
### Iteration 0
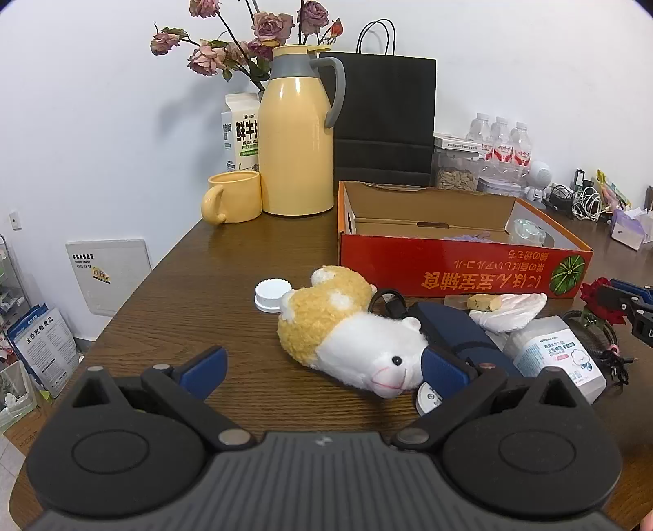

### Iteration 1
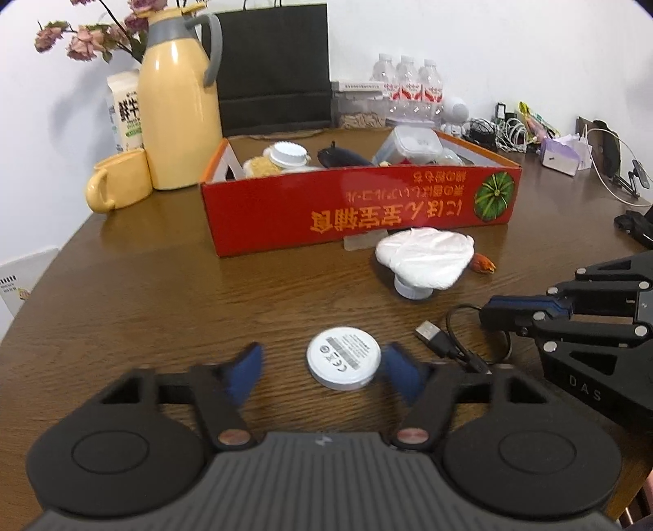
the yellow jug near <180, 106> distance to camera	37.9 cm.
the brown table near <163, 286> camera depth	23.6 cm.
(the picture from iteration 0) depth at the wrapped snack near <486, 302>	27.1 cm.
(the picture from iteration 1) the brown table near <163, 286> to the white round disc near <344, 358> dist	16.9 cm.
